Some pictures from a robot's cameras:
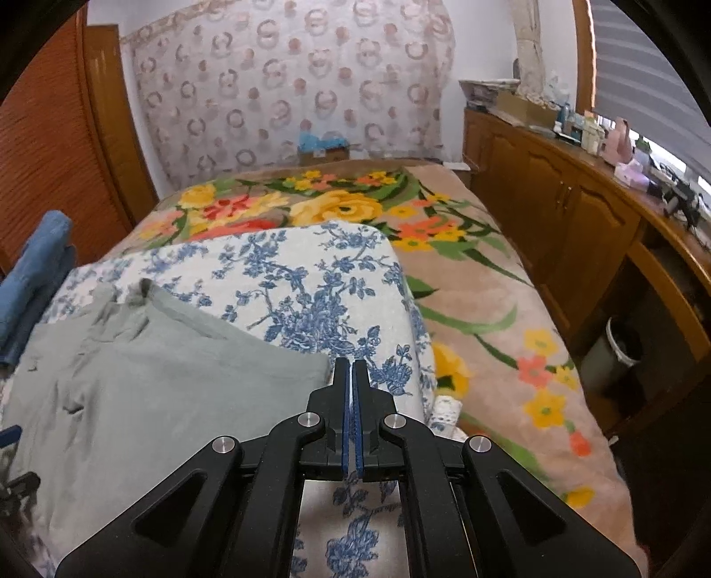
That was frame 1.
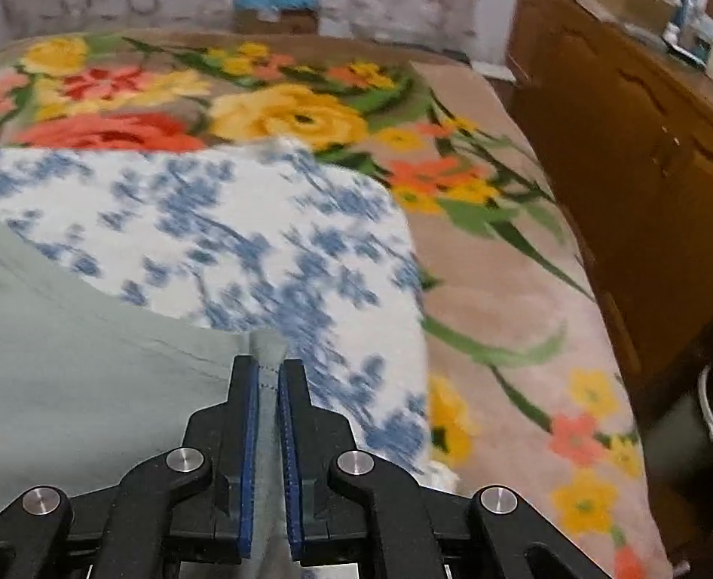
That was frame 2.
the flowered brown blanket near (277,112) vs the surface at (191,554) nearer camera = The surface at (191,554).
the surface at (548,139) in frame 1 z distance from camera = 85.2 cm.
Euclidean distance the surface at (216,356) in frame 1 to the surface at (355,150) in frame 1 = 186.6 cm.
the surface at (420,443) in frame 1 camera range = 6.8 cm.
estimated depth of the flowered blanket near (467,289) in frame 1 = 58.1 cm.
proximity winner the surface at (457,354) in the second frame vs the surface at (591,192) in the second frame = The surface at (457,354) in the second frame.
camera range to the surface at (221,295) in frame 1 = 24.2 cm.
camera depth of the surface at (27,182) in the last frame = 23.2 cm.
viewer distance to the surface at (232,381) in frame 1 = 17.9 cm.
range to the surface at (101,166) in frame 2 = 25.0 cm.
